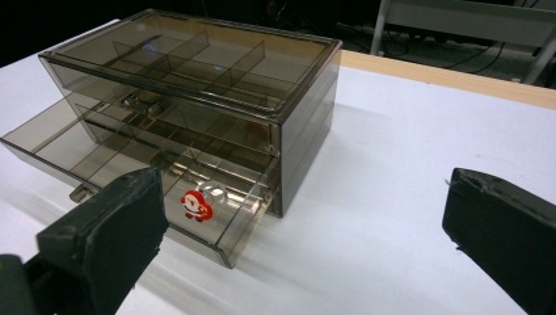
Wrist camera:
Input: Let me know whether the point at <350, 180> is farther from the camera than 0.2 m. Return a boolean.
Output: true
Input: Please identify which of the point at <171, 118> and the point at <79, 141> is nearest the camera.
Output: the point at <171, 118>
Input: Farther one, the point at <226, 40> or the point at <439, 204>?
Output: the point at <226, 40>
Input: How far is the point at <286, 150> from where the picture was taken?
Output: about 0.193 m
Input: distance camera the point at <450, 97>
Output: about 0.359 m
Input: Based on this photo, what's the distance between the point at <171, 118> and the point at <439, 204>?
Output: about 0.238 m
